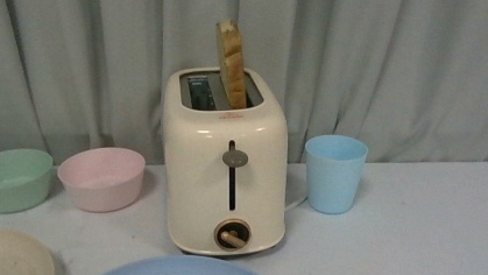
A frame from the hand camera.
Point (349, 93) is 120 mm above the work surface.
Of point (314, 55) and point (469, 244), point (469, 244) is lower.
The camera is 336 mm above the work surface.
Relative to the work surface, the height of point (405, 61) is 165 mm.
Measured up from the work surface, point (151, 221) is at 0 mm.
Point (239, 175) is 112 mm above the work surface.
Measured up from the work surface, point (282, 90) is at 131 mm.
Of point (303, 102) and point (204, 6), point (204, 6) is higher.
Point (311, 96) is 115 mm above the work surface.
